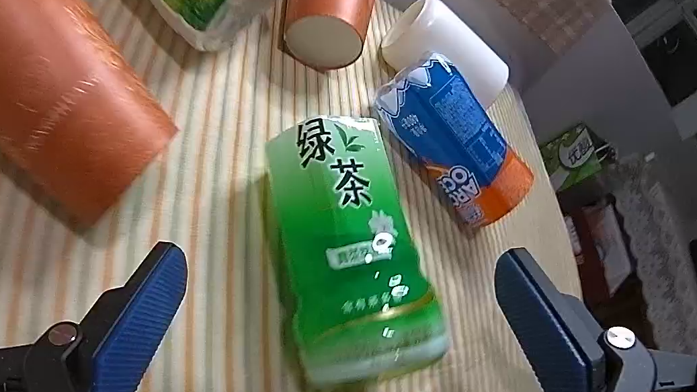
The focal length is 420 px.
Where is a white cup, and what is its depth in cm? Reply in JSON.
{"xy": [426, 28], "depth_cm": 30.8}
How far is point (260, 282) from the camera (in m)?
0.184
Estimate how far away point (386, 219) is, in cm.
17.1
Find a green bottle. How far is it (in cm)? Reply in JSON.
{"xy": [366, 317], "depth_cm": 14.4}
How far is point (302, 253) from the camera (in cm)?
16.9
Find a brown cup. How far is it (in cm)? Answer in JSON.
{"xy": [30, 62], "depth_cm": 10.3}
